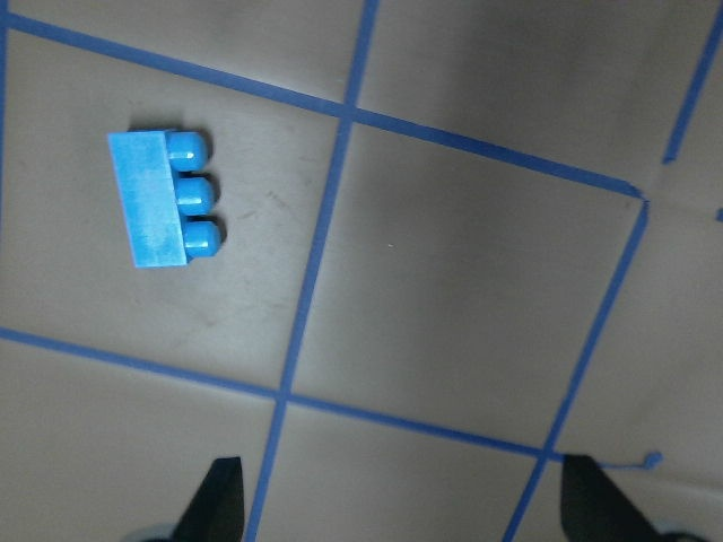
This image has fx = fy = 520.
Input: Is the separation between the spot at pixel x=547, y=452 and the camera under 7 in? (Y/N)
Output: N
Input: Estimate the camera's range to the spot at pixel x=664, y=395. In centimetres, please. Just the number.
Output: 43.2
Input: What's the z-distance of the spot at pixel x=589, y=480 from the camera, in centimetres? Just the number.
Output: 12.8
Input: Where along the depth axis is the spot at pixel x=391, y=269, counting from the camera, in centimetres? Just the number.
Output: 39.0
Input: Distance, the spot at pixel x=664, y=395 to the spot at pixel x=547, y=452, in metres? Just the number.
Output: 0.107
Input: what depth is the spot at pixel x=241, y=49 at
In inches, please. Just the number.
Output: 13.3
